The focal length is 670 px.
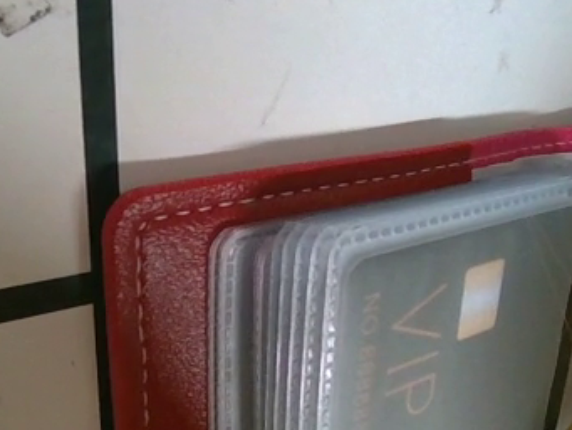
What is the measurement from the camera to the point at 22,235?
6.8 centimetres

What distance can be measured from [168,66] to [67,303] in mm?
29

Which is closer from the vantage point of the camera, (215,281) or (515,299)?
(215,281)

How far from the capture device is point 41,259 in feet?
0.23

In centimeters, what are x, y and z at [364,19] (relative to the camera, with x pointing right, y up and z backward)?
(1.0, 2.5, -9.0)

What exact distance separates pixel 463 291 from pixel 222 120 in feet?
0.14

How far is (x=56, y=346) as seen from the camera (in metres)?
0.07

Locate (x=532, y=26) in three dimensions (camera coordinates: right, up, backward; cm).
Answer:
(3.9, 2.9, -11.3)

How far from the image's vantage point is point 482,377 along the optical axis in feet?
0.35

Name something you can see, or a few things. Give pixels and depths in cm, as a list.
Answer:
- red card holder (160, 304): 7.8 cm
- dark credit card (440, 392): 10.0 cm
- VIP credit card (465, 358): 10.3 cm

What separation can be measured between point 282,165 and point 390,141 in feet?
0.07

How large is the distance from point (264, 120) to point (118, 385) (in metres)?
0.04

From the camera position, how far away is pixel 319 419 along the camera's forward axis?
0.272ft

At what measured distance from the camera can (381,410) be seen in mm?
91

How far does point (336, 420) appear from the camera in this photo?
85mm

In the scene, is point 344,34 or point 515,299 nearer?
point 344,34

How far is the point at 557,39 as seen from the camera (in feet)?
0.39
